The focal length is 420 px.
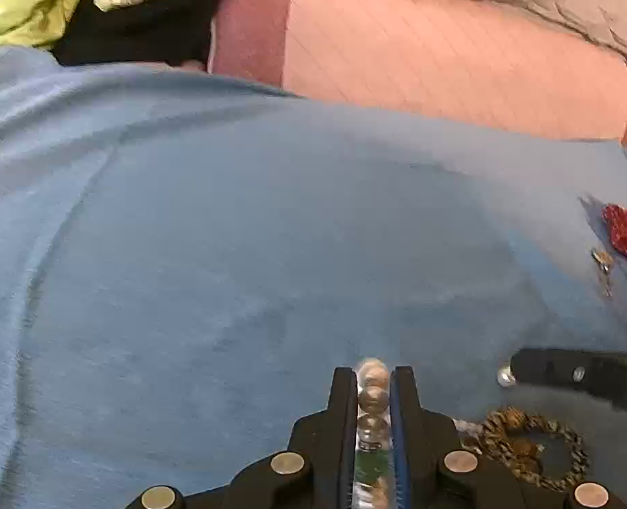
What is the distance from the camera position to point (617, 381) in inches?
4.82

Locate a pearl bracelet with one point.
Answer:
(372,430)

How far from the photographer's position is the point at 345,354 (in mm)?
226

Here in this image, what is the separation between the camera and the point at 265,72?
538mm

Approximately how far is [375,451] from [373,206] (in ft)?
0.837

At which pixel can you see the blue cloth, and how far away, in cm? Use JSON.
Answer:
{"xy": [172, 259], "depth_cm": 26.2}

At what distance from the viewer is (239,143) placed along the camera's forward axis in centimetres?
39.6

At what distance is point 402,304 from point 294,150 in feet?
0.671

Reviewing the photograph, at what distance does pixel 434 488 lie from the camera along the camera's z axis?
0.233ft

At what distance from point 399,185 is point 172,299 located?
230 mm

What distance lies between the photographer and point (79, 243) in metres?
0.258

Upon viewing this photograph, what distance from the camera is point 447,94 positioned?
567mm

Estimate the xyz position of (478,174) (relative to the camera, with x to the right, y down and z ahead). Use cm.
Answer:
(17.5, -8.7, 42.0)

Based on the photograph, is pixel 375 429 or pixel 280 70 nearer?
pixel 375 429

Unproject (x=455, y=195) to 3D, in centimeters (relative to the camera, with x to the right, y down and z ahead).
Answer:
(13.3, -5.7, 37.8)

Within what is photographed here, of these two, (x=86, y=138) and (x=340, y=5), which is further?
(x=340, y=5)

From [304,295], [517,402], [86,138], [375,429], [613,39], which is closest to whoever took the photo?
[375,429]

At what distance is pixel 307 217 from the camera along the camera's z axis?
0.318m

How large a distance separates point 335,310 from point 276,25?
1.422 ft
